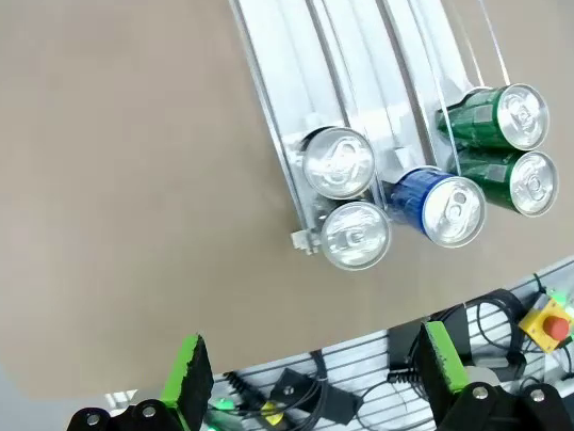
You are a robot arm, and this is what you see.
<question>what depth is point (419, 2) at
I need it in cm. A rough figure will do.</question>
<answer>about 36 centimeters</answer>
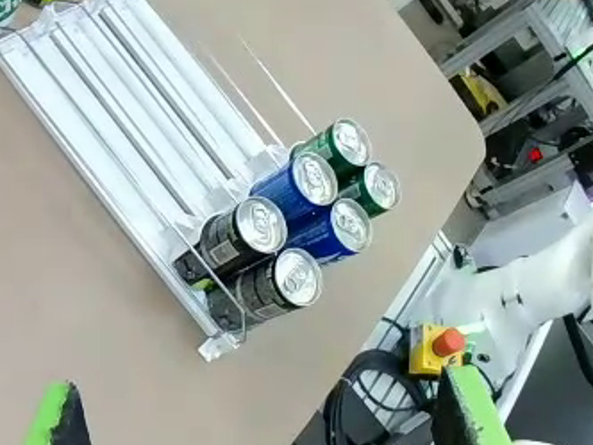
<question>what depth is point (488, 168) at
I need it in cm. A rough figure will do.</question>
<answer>about 270 centimeters</answer>
